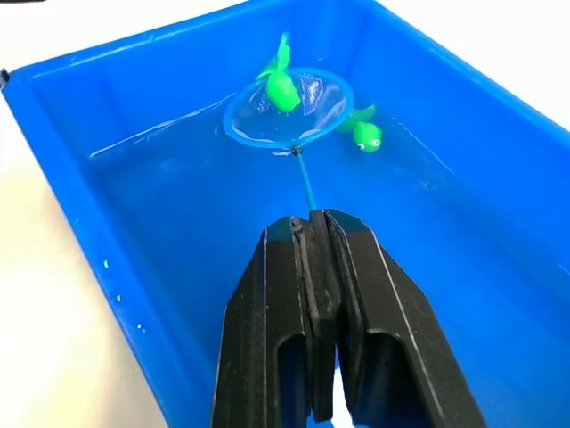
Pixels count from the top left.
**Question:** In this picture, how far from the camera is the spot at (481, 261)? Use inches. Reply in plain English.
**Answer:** Seen from the camera, the spot at (481, 261) lies at a depth of 7.2 inches.

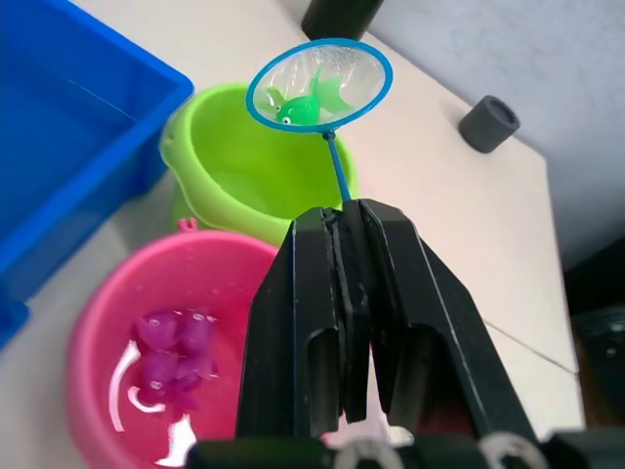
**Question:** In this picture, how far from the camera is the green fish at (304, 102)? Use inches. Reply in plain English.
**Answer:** Seen from the camera, the green fish at (304, 102) lies at a depth of 8.0 inches.

